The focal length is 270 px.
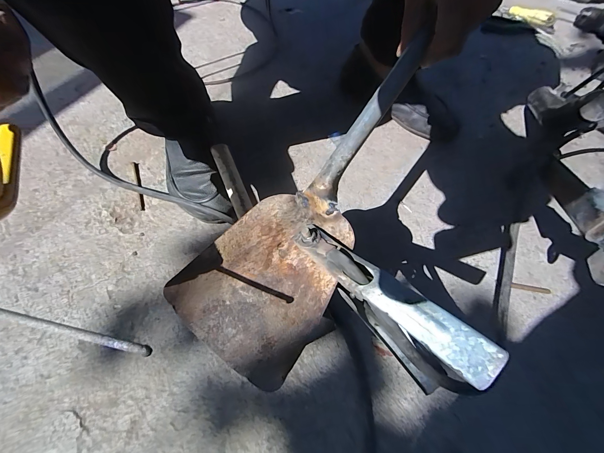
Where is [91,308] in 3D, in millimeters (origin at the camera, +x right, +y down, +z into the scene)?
(-279, 109, 360)

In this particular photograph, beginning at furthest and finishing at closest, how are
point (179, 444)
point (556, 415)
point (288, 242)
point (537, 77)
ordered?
1. point (537, 77)
2. point (556, 415)
3. point (179, 444)
4. point (288, 242)

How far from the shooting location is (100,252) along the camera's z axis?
398mm

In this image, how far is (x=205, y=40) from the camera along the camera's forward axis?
2.065 ft

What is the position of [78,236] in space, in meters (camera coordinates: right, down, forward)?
(-0.334, 0.014, 0.408)

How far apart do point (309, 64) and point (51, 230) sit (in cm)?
56.6

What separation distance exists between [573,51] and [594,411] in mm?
812

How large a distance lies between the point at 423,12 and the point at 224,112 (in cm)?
36.5

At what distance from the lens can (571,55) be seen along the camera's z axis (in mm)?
677

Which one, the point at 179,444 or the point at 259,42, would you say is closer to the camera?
the point at 179,444

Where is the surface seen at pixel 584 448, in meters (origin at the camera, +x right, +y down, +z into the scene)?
(0.337, 0.264, 0.324)

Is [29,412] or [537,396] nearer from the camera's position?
[29,412]

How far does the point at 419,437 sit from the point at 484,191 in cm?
38.2

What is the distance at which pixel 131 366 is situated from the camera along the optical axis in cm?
33.4

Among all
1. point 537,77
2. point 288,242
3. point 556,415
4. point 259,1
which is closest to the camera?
point 288,242

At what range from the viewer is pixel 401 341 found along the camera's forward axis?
193 millimetres

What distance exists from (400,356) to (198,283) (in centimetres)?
18.3

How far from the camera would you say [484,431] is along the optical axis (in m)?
0.33

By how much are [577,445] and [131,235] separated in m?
0.64

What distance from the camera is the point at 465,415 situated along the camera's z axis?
0.33 m

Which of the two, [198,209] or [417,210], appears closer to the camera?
[198,209]

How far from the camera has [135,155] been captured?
0.47m

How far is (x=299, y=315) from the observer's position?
0.732 ft
